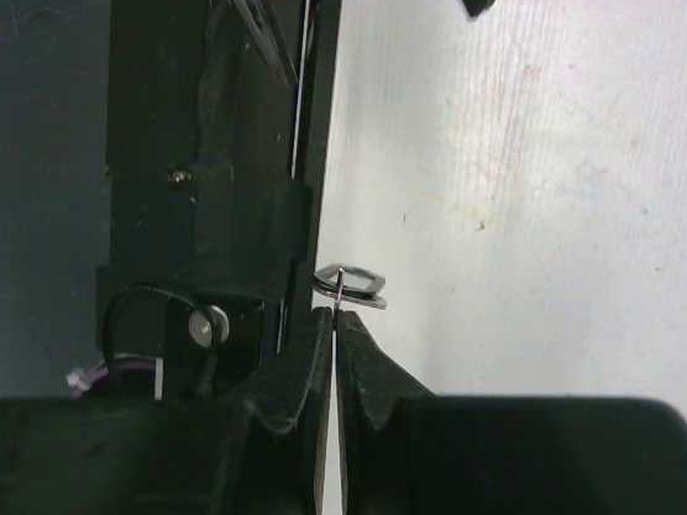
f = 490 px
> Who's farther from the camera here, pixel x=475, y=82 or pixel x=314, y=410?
pixel x=475, y=82
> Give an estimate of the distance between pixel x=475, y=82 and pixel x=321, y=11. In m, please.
0.109
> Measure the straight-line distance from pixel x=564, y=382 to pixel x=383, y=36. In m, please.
0.257
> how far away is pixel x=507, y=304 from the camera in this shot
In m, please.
0.322
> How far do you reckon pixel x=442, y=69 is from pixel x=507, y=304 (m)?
0.158
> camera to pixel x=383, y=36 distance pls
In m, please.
0.312
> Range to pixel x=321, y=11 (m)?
0.315
